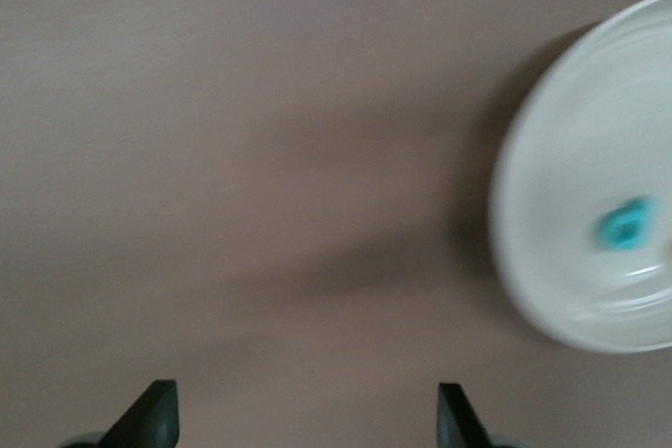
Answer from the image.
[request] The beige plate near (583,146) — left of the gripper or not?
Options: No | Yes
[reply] No
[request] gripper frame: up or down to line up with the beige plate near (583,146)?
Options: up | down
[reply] up
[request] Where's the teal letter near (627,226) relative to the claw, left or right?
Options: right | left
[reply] right
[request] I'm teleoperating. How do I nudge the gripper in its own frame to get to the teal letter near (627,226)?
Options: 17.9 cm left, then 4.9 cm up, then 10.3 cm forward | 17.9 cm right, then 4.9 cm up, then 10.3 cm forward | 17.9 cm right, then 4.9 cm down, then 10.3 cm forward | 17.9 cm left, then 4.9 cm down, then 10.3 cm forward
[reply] 17.9 cm right, then 4.9 cm up, then 10.3 cm forward
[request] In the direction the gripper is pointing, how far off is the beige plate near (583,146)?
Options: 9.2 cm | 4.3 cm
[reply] 9.2 cm
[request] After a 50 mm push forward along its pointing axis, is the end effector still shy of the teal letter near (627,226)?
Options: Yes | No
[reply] Yes
